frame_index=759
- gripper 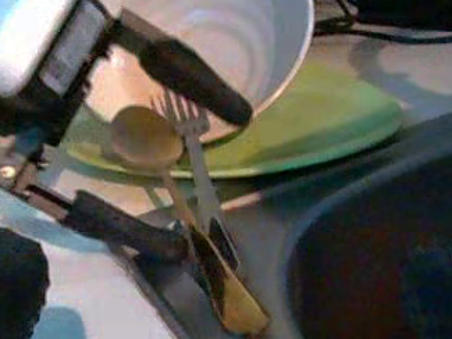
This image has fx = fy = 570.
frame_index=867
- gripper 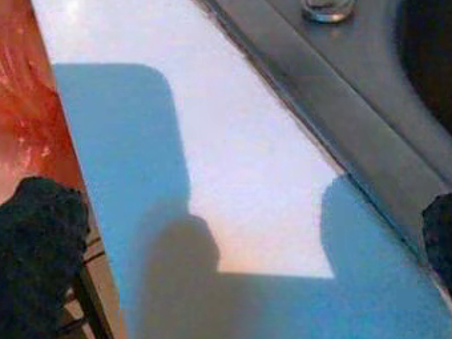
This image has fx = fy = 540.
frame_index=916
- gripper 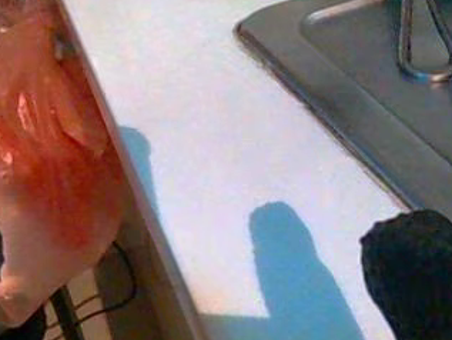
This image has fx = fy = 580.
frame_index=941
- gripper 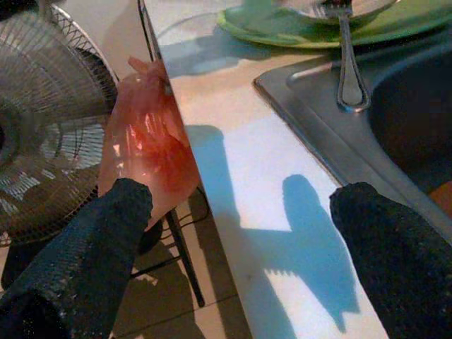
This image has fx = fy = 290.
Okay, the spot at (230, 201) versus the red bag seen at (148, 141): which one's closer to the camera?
The spot at (230, 201)
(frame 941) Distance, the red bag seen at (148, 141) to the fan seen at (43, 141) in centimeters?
20.5 centimeters
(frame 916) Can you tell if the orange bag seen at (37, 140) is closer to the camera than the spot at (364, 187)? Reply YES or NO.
NO
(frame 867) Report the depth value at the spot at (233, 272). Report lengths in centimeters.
13.5 centimeters
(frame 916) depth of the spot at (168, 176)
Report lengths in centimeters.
19.8 centimeters
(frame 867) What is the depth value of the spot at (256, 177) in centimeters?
15.4 centimeters
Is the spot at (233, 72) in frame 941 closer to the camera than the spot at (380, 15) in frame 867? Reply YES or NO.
NO
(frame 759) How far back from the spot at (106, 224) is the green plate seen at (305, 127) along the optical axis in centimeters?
13.4 centimeters
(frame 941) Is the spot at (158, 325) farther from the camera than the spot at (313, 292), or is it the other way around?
The spot at (158, 325)
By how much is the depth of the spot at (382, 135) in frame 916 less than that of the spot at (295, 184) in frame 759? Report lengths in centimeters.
11.4 centimeters
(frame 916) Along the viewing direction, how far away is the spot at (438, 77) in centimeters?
21.6 centimeters
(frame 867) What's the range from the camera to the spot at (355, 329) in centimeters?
12.1 centimeters
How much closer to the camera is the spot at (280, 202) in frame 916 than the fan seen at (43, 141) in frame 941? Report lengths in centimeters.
32.5 centimeters
